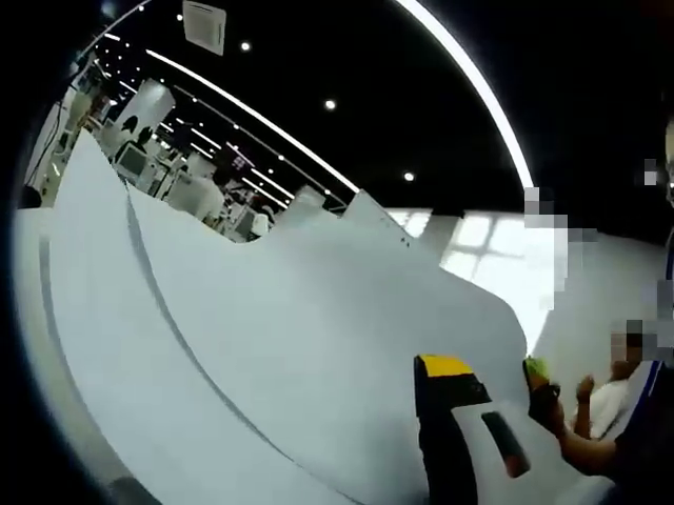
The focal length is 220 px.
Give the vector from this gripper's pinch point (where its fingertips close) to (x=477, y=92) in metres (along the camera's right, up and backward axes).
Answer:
(1.007, 1.395, -1.149)

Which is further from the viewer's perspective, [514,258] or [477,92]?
[514,258]

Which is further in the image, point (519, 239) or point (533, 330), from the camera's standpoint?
point (519, 239)

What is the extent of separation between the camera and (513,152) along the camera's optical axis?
155.0cm

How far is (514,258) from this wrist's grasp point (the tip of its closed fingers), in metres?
2.965

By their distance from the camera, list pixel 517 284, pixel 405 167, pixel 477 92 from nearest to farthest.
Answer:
pixel 477 92 → pixel 517 284 → pixel 405 167

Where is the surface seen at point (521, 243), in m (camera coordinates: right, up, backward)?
(2.138, 0.131, -2.298)

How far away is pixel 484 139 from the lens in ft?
6.860

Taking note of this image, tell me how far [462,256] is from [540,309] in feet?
4.668

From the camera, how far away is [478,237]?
288.5 centimetres

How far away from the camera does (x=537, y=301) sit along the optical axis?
5.958ft

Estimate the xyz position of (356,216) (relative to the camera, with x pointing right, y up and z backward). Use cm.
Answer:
(-0.1, 21.7, -127.8)

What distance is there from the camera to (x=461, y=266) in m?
2.879

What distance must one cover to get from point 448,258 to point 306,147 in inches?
124.38

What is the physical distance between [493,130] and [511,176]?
73.6 cm

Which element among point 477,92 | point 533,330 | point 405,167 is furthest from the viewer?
point 405,167

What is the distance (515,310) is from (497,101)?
2.146 m

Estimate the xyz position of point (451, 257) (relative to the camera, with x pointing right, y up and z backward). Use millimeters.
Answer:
(1399, -53, -3087)

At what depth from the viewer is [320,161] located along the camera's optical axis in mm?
4053

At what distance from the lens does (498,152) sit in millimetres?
2124

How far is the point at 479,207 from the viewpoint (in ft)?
10.199

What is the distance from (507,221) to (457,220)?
2.882 feet

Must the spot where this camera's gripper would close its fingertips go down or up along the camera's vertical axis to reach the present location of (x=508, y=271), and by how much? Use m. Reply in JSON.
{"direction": "down", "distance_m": 0.177}

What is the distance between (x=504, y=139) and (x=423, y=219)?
246.8cm

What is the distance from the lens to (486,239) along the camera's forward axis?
2.774 m
